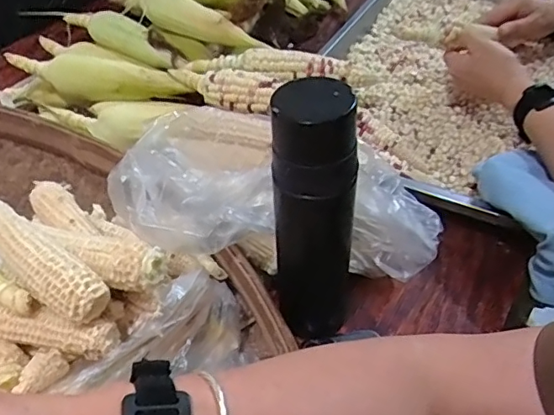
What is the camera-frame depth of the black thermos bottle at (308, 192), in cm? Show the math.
Opposite edges: (311, 77), (319, 340)
True size across the line of sight: about 22.1 cm
Size in pixels = sqrt((319 - 311)^2 + (340 - 77)^2) = 263 px
Focal length: about 540 px
Depth = focal length * true size / size in pixels = 540 * 22.1 / 263 = 45.4 cm
